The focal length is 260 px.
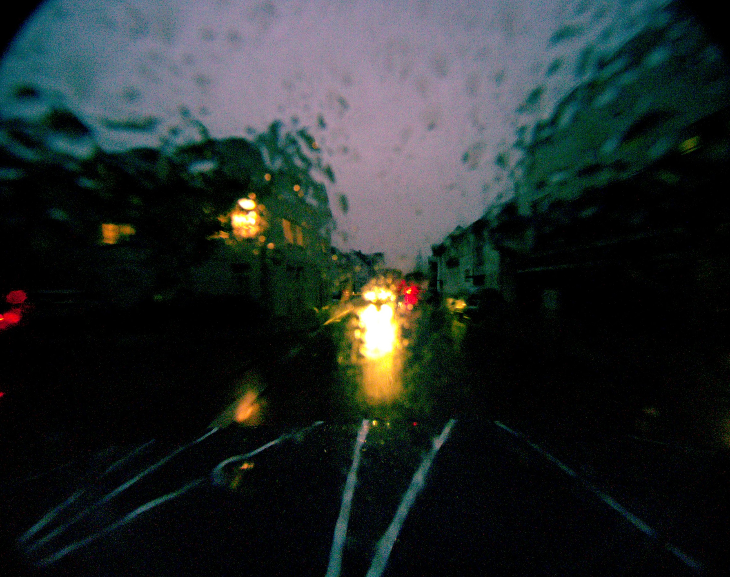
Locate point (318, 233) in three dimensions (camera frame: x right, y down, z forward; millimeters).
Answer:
(-3382, -4110, 18275)

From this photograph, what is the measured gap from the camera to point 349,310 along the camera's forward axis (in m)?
20.2

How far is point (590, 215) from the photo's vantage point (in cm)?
903

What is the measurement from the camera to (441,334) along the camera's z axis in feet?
29.6

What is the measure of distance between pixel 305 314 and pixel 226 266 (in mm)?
5160

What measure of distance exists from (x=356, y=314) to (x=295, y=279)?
4.82 meters

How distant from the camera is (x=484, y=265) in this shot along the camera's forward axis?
876 inches

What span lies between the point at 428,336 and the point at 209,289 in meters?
11.0

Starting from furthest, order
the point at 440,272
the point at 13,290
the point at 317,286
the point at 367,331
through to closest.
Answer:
1. the point at 440,272
2. the point at 317,286
3. the point at 13,290
4. the point at 367,331

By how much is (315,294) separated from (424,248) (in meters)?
21.6

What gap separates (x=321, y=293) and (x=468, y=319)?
413 inches

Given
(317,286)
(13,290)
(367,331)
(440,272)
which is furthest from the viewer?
(440,272)

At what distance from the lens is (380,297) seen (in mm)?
29016

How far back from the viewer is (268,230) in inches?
480

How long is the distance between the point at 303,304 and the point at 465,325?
9490mm

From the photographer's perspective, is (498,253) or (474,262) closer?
(498,253)

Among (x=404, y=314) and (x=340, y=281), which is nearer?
(x=404, y=314)

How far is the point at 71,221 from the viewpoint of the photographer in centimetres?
1419

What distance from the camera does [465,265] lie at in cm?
2740

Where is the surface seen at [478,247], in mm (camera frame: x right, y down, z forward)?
(10386, -4013, 23677)

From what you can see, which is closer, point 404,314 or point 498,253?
point 404,314

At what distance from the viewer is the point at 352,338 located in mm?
8613

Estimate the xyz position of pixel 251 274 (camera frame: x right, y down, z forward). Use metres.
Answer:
(-5.59, -0.81, 12.44)
